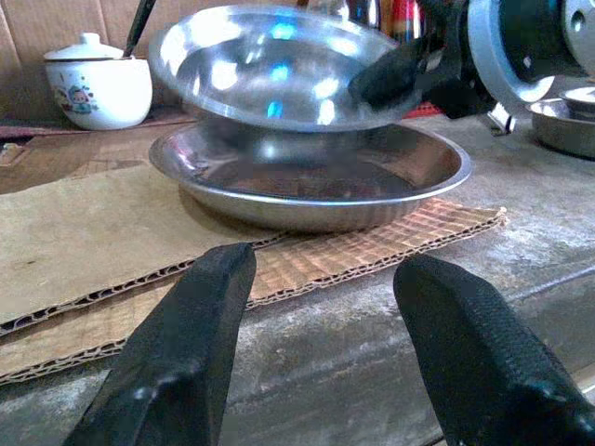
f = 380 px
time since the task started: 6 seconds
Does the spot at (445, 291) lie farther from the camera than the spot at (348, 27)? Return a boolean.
False
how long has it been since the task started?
it's been 6 seconds.
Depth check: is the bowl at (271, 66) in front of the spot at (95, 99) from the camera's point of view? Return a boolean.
True
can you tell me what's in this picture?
a shiny metal bowl is tilted above another wide metal dish sitting on cardboard on a grey counter, with a white lidded pot behind on the left and black gripper fingers in front.
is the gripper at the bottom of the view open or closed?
it's open, with a wide gap between its two black fingers.
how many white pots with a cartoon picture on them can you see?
there's just one, over on the left.
